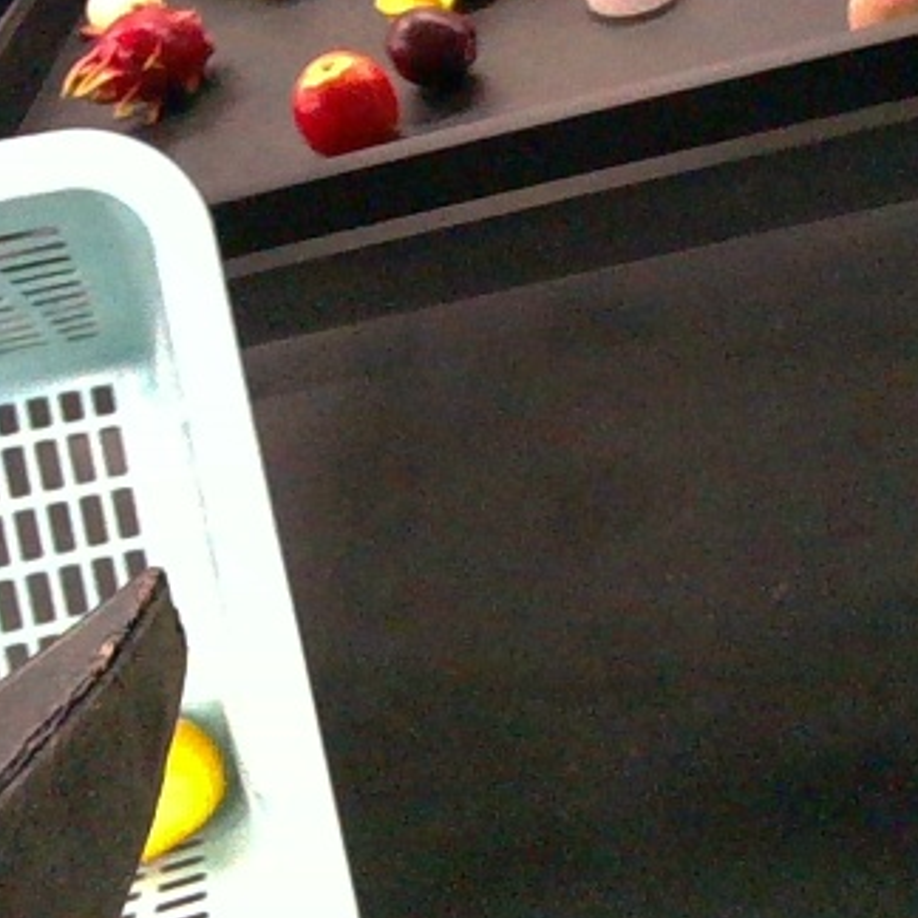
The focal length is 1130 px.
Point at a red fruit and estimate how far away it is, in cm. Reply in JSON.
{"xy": [347, 109], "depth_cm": 100.3}
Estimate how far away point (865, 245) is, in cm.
75.8
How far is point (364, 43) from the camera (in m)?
1.170
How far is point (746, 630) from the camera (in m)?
0.589
